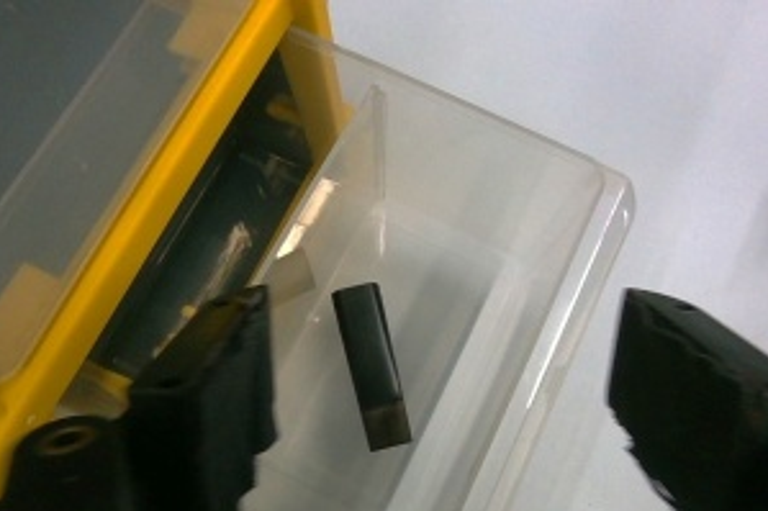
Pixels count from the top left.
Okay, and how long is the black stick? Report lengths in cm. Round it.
Around 6 centimeters
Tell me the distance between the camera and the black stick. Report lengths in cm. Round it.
Around 20 centimeters
